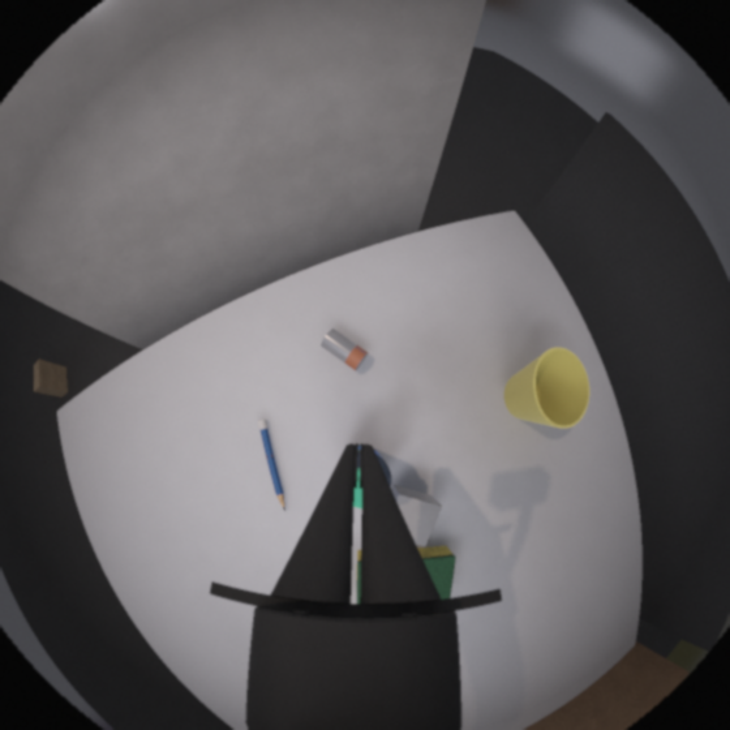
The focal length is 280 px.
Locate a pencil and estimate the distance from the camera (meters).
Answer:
[271,462], 0.296 meters

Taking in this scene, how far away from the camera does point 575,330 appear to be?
1.167 feet

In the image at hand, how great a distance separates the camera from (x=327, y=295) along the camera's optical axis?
1.152 feet

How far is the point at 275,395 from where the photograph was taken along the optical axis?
0.322m

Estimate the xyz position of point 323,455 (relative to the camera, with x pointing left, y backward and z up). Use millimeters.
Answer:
(48, -309, -105)

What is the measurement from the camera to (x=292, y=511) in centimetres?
29.3

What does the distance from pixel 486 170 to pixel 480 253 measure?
1.364 m

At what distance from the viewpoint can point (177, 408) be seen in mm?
313

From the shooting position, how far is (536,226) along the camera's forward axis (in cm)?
45.9

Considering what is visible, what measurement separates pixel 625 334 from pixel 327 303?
1.715 feet

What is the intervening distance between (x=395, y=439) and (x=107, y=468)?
1.481 feet

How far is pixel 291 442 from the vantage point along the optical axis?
311mm

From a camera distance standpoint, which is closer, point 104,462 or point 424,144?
point 104,462

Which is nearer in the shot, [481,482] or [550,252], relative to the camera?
[481,482]

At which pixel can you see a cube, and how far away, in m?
(417, 511), 0.253 m

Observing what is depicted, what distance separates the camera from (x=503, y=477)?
308 millimetres

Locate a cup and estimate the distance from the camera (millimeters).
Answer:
(553, 390), 304 millimeters

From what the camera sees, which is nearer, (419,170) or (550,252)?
(550,252)

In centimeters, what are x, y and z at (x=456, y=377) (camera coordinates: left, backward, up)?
(-11.4, -33.4, -1.5)

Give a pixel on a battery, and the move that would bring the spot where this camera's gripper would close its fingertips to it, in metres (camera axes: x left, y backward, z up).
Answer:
(344, 348), offset (0.020, -0.174, 0.060)

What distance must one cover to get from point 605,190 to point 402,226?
1.901 feet
